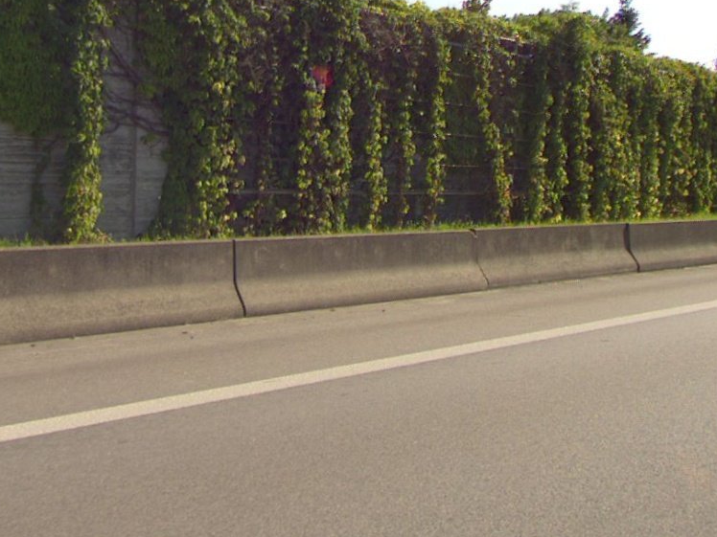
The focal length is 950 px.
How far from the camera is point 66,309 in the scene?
8.99 metres

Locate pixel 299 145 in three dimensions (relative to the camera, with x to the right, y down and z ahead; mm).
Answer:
(-866, -1720, 13886)

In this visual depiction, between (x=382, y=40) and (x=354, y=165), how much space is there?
1931 millimetres

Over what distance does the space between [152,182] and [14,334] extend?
4187mm

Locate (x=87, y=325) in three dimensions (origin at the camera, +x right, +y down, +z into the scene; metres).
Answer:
(-2.64, 0.56, 9.07)

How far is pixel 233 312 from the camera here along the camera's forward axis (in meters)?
10.6

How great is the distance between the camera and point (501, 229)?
15.2 meters

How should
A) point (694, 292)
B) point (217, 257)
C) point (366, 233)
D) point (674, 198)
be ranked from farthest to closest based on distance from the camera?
1. point (674, 198)
2. point (694, 292)
3. point (366, 233)
4. point (217, 257)

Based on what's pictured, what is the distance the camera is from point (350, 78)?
14790mm

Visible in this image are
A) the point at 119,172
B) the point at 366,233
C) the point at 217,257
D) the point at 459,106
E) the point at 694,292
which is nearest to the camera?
the point at 217,257

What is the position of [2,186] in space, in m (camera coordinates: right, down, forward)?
(-4.12, -0.90, 10.53)

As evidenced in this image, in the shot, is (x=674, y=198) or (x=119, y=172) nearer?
(x=119, y=172)

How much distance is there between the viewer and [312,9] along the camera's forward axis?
546 inches

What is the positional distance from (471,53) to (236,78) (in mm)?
6298

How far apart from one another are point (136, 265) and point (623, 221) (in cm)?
1111

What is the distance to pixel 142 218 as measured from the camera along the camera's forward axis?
12.2 m

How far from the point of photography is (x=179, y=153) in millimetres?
12353

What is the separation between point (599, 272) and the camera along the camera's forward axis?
17190 millimetres

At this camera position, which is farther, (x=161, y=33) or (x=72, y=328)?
(x=161, y=33)

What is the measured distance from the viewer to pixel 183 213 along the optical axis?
12446 millimetres

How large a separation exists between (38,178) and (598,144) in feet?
43.5

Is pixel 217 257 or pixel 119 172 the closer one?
pixel 217 257

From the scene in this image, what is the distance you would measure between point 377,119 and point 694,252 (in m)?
8.47
